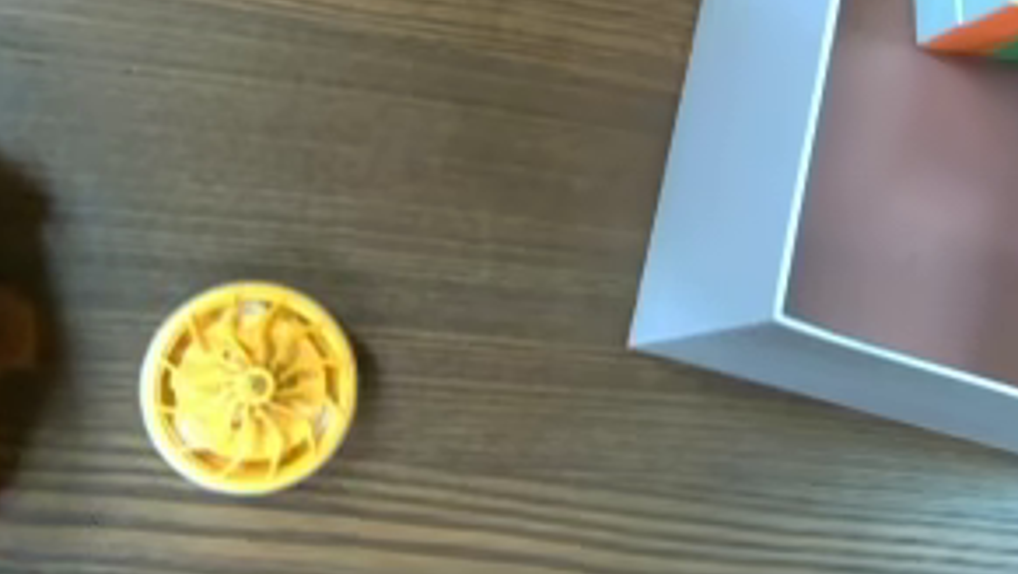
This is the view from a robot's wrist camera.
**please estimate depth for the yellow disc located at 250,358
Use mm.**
272 millimetres

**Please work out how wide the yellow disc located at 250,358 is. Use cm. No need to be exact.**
5 centimetres

